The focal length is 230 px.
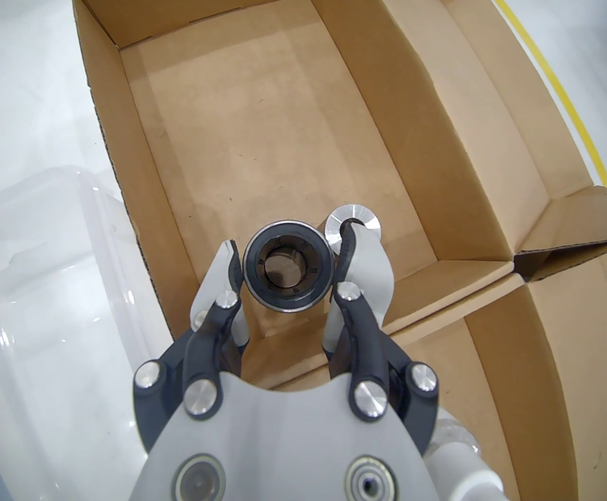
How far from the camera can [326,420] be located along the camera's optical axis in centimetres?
5.3

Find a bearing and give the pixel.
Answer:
[285,278]

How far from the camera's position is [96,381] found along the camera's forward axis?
7.07 inches

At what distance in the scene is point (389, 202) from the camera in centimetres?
20.3

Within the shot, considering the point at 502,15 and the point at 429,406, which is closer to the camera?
the point at 429,406

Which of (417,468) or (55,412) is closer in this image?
(417,468)

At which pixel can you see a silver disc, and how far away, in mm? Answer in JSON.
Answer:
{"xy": [354, 214], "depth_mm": 149}

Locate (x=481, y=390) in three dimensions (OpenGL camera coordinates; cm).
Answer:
(17.3, -13.7, -19.1)

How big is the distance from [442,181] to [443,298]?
0.090 meters

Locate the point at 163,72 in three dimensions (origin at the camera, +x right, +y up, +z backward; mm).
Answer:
(-122, 159, -206)

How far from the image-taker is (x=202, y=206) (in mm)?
194

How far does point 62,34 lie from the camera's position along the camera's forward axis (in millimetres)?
212

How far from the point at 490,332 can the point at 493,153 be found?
0.465 feet

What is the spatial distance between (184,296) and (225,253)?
0.064m

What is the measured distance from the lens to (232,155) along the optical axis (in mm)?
201

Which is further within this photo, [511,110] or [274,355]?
[511,110]

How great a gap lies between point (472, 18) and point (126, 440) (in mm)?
593

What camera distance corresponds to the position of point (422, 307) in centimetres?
13.0

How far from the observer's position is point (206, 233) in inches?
7.56
